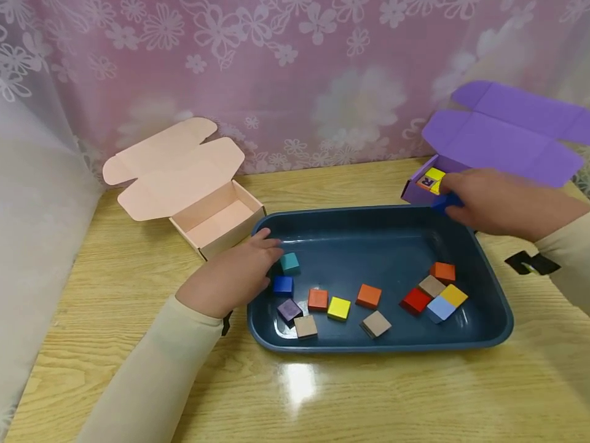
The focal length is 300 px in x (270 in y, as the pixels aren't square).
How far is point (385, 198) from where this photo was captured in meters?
0.614

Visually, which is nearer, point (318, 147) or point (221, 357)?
point (221, 357)

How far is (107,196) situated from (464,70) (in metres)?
0.757

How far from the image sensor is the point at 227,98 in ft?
1.742

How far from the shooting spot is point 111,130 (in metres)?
0.532

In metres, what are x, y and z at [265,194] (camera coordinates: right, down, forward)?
(-0.063, -0.063, 0.630)

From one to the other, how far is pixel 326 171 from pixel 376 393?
0.467m

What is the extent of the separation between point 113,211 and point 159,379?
44.4 cm

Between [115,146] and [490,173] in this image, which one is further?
[115,146]

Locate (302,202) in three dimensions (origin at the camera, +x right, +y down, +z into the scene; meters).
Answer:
(0.015, -0.045, 0.617)

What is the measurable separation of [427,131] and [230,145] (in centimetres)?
39.2

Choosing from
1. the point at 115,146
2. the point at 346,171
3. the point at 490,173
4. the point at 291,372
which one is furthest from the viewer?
the point at 346,171

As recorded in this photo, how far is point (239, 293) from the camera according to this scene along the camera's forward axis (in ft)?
1.161

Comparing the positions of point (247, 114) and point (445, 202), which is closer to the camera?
point (445, 202)

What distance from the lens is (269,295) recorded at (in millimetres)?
483

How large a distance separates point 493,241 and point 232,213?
0.481 m

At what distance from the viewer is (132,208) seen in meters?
0.502

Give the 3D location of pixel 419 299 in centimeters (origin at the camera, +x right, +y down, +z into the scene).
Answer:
(18.5, 12.9, 44.8)

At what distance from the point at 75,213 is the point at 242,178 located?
338 mm

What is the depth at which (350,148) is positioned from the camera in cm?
63.5

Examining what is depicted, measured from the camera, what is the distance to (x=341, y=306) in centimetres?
43.9

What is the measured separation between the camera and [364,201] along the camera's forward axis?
0.612 metres

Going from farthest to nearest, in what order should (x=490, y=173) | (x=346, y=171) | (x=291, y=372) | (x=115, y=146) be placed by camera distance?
(x=346, y=171), (x=115, y=146), (x=291, y=372), (x=490, y=173)
